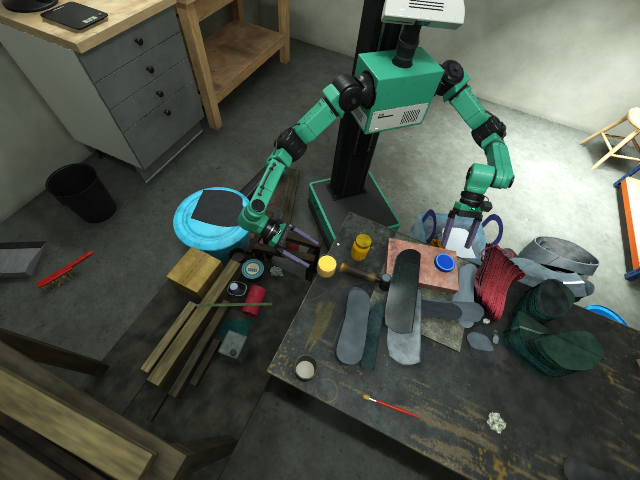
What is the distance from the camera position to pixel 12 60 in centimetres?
148.8

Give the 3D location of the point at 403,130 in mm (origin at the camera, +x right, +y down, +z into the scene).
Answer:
(687, -901, 2452)

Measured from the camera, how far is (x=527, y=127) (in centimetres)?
261.0

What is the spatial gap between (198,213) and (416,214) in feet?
4.437

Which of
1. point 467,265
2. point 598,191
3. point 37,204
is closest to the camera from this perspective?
point 467,265

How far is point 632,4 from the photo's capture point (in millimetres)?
1978

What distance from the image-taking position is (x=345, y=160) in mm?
1456

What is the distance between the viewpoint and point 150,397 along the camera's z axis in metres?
1.121

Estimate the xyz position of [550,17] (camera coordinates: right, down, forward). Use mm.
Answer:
(1691, -1633, 2188)

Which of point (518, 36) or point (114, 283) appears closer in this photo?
point (114, 283)

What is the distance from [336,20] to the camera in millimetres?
2807

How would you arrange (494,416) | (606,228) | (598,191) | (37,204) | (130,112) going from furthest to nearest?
(598,191), (606,228), (37,204), (130,112), (494,416)

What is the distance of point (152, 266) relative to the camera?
1.653 meters

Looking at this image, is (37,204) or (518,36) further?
(518,36)

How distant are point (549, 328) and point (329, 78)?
2.607 m

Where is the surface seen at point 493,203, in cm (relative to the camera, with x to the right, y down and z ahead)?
(122.5, -25.8, 210.4)

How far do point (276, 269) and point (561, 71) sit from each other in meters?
2.797

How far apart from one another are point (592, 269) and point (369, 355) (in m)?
1.662

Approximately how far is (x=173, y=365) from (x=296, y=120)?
6.446 ft

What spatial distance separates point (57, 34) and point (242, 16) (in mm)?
1938

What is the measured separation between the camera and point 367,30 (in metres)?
0.988

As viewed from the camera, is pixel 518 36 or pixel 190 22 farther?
pixel 518 36

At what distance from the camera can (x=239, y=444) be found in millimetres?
1262
